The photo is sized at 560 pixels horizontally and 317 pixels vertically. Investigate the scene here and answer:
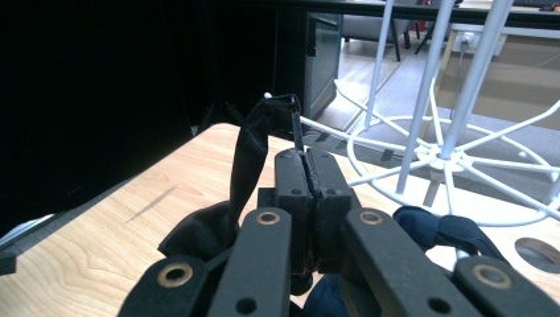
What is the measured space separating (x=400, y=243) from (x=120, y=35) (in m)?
1.220

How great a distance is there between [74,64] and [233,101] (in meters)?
0.708

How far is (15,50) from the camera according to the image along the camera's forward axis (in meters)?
0.791

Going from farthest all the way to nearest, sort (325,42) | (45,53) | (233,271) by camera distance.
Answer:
(325,42)
(45,53)
(233,271)

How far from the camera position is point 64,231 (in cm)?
37.7

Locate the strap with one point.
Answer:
(280, 103)

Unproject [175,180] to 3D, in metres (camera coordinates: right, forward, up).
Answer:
(-0.167, 0.459, -0.035)

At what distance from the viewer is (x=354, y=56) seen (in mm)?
3075

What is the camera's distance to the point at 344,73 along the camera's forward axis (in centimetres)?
266.7

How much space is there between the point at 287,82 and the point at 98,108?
81.0cm

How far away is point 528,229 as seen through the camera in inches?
14.40

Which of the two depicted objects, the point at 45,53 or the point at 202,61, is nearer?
the point at 45,53

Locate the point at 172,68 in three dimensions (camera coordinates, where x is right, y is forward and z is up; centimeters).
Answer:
(-47.0, 125.9, 39.7)

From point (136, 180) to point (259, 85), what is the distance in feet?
3.289

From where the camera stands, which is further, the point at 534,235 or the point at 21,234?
the point at 21,234

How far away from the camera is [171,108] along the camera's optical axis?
1329 millimetres

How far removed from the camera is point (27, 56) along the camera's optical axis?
0.815m

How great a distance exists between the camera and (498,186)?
133 mm
